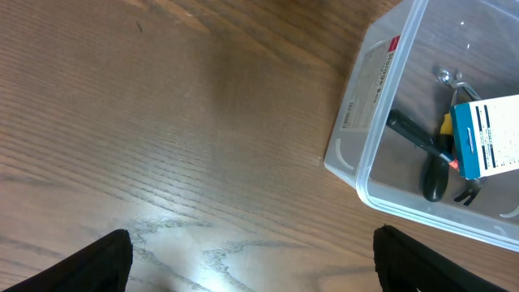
Which way is the container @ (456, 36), left or right of the gripper jaws? Reply in plain English.
To bring the tool in line with the container, nudge it right.
How far forward is the container, measured from the fingertips along where the gripper points (inches)? Reply in plain English.
Looking down the gripper's axis, the fingertips are behind the container by 10 in.
